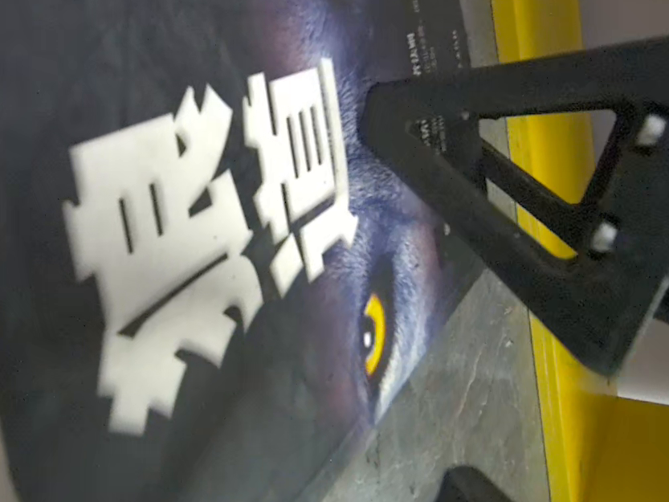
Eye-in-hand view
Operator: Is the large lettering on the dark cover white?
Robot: Yes, it is white.
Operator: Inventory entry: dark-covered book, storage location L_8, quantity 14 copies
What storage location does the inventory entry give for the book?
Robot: The storage location given is L_8.
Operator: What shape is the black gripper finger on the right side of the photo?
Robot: Roughly triangular, with openings
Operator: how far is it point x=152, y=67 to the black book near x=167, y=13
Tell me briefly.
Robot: Approximately 0.4 in.
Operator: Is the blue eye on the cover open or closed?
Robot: It's open, but it's yellow, not blue.
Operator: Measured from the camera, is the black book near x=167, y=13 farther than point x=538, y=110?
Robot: no
